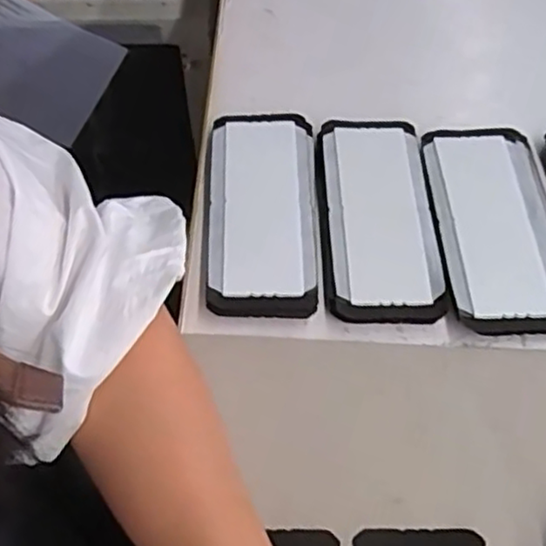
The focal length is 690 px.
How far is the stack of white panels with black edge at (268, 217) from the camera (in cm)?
48.6
